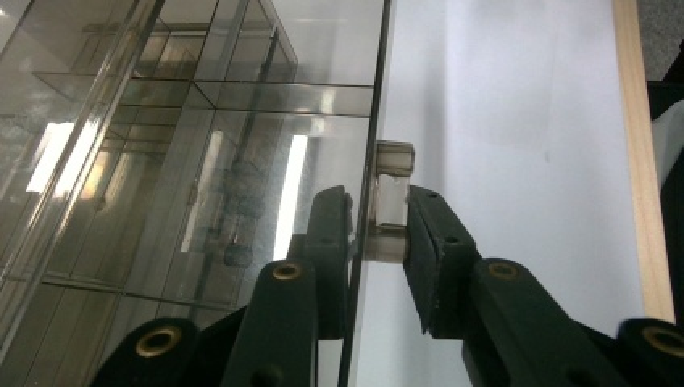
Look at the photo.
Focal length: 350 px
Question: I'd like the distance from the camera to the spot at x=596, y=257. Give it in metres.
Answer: about 0.165 metres

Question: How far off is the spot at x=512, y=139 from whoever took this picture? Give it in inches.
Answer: about 7.5 inches

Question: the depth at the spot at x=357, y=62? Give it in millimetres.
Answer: about 222 millimetres

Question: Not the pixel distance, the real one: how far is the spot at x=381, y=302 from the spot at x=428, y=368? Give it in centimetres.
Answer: about 3.6 centimetres

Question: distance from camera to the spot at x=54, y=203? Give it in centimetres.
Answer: about 9.5 centimetres

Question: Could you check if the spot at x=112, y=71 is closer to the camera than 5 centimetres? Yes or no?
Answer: no

